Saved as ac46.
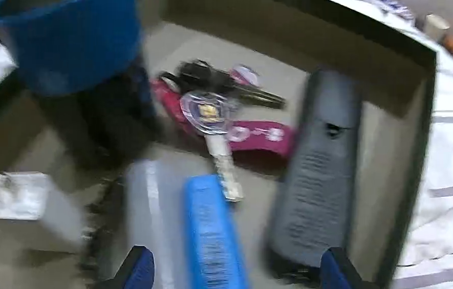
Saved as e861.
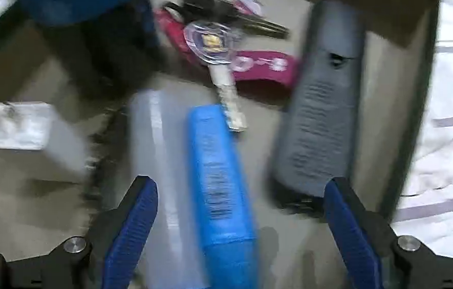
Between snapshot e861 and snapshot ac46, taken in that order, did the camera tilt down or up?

up

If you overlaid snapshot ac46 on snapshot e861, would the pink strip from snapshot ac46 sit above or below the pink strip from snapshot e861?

below

